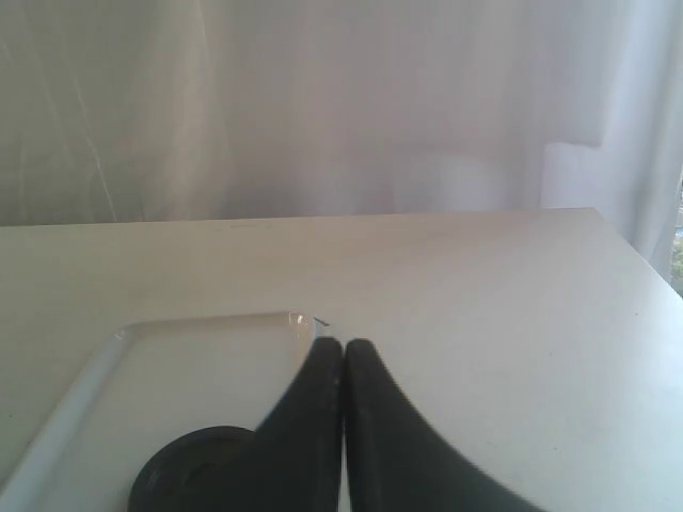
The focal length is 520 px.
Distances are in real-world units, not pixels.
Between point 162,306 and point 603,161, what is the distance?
23.36 inches

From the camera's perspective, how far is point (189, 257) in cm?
66.8

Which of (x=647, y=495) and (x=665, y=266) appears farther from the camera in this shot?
(x=665, y=266)

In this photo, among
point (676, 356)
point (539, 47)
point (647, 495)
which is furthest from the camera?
point (539, 47)

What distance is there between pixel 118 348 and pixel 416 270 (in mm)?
318

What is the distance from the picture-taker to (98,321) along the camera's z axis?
543mm

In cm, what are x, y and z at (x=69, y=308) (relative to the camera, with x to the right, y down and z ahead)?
(-29.1, 8.1, 57.1)

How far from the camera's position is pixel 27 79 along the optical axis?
0.742m

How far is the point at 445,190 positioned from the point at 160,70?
0.428m

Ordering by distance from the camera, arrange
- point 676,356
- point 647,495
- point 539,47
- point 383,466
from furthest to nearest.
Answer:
point 539,47 > point 676,356 > point 647,495 > point 383,466

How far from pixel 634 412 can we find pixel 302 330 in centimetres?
27.9

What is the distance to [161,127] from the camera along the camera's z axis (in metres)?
0.753

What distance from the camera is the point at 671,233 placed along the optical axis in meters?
0.731

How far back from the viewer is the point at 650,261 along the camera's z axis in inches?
29.73

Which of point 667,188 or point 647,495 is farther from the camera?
point 667,188

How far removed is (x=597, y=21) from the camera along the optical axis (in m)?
0.648

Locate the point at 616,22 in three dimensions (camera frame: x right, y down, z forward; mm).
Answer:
(336, -257, 646)

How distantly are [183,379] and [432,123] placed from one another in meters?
0.461

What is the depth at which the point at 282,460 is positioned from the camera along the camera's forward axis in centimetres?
6.7

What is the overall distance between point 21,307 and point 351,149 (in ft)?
1.459

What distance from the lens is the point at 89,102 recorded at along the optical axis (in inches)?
29.43

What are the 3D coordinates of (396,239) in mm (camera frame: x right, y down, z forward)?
(72, 7, 675)

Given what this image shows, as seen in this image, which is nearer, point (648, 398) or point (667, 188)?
point (648, 398)
